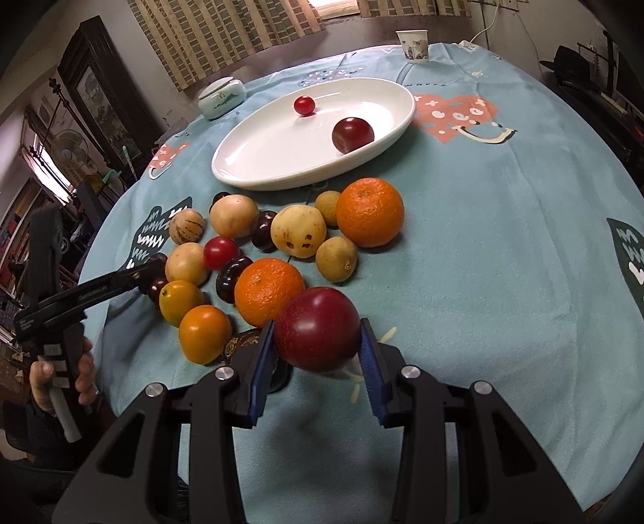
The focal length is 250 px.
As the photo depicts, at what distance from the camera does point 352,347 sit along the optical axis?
3.97 inches

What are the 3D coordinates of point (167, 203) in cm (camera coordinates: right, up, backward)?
(-24.2, 9.6, -33.4)

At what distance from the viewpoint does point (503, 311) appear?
0.113m

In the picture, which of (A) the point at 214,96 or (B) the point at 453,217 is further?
(A) the point at 214,96

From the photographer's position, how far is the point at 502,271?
0.126m

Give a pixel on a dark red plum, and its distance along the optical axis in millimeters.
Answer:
[317, 340], 96 millimeters

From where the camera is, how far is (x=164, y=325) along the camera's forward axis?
0.193 m

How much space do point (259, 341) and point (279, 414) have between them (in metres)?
0.061

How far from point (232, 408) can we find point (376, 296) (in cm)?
11.0

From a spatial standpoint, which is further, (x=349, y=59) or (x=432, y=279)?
(x=349, y=59)

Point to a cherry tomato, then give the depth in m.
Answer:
[304, 105], 0.302 m

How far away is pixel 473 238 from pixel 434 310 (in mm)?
62

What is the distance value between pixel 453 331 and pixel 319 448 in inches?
3.86

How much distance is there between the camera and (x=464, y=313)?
124 millimetres

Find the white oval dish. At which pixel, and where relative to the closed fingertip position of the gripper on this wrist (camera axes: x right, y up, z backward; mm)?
(281, 161), offset (-44, 154, -137)

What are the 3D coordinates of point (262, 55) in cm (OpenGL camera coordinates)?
(-28.7, 106.2, -90.7)

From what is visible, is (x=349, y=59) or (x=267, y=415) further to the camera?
(x=349, y=59)

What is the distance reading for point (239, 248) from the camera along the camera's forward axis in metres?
0.212

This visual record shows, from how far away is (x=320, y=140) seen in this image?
0.873ft

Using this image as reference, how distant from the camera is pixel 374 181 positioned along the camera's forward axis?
0.497 ft
